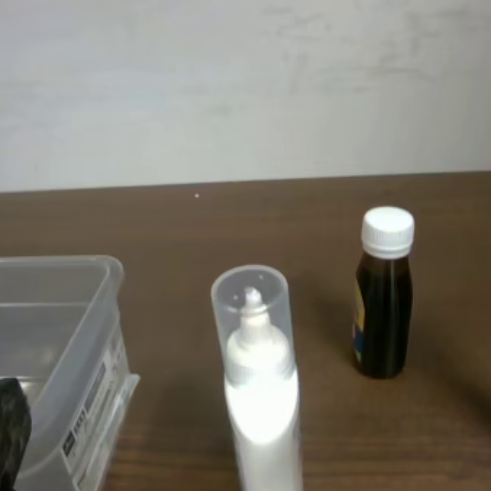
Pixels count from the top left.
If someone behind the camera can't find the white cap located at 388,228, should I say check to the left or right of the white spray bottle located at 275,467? right
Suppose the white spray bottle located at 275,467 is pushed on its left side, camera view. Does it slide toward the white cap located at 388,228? yes
